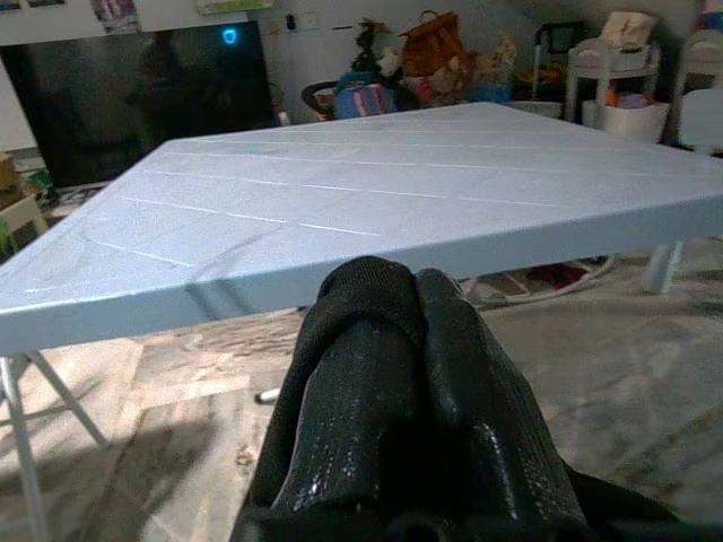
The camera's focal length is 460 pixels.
Checking the spot at 168,447 against the spot at 123,313, the one with less depth is the spot at 123,313.
Checking the spot at 409,351 against the spot at 211,437, the one with less depth is the spot at 409,351.
The spot at 206,294 is at a depth of 35 cm.
Seen from the camera, the spot at 115,324 lies at a depth of 35 cm.
Looking through the camera, the spot at 530,209 is about 39 cm away.
